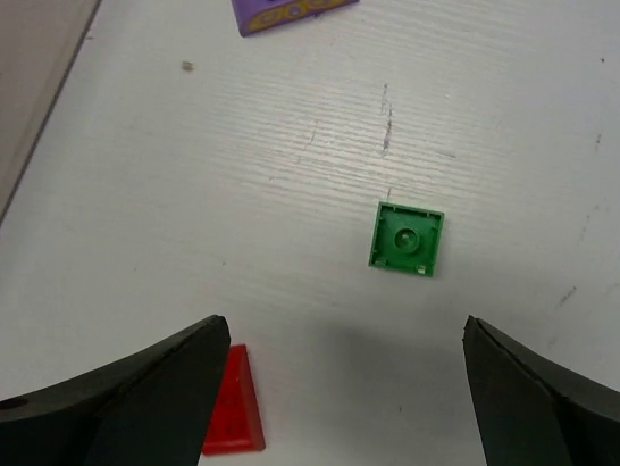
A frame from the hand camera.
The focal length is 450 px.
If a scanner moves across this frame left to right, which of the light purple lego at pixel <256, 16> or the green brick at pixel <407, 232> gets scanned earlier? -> the light purple lego
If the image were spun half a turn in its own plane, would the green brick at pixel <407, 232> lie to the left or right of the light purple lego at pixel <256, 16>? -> left
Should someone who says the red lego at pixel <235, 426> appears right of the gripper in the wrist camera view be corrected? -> yes
